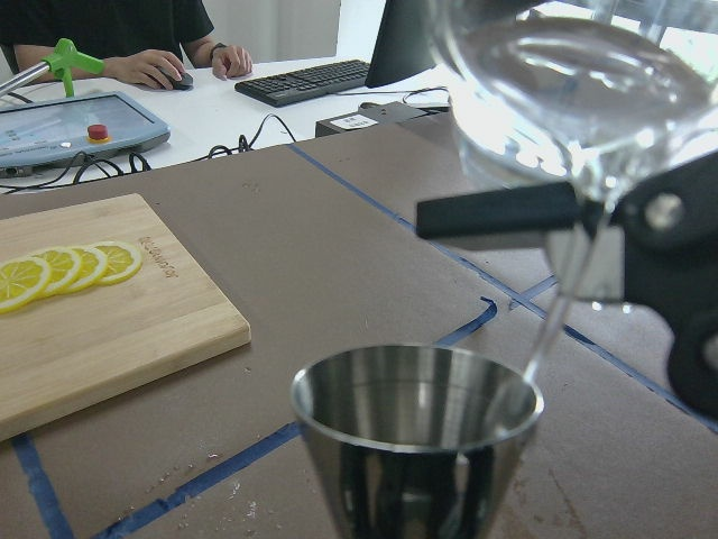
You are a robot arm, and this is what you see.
(1) Determine whether the spot at pixel (294, 67) or the thin stream at (557, 309) is closer to the camera.
A) the thin stream at (557, 309)
B) the spot at pixel (294, 67)
Solution: A
(2) Depth estimate for the spot at pixel (203, 227), please.
A) 36.8 cm
B) 52.8 cm
Solution: B
(3) Of the brown desk at (325, 257) and the cutting board at (102, 337), which lies nearer to the camera?
A) the brown desk
B) the cutting board
Solution: B
(4) depth check: the spot at pixel (310, 102) vs the steel jigger at (415, 450), which is farther
A) the steel jigger at (415, 450)
B) the spot at pixel (310, 102)
Solution: B
